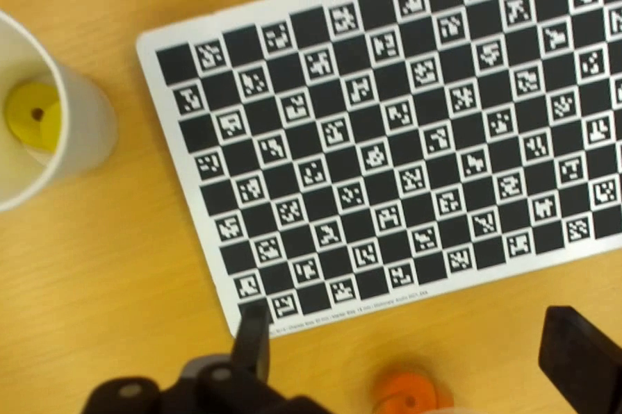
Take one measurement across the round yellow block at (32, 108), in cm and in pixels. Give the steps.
True size ≈ 3.7 cm
Opposite edges: (32, 82), (32, 147)
Apparent size = 147 - 82 = 65 px
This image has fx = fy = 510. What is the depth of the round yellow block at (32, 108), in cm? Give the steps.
Depth = focal length × true size / apparent size = 510 × 3.7 / 65 = 29.0 cm
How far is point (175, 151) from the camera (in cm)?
30.9
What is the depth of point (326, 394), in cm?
36.2
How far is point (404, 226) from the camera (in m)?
0.329
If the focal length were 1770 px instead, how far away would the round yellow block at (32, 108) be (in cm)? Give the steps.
Depth = focal length × true size / apparent size = 1770 × 3.7 / 65 = 100.8 cm
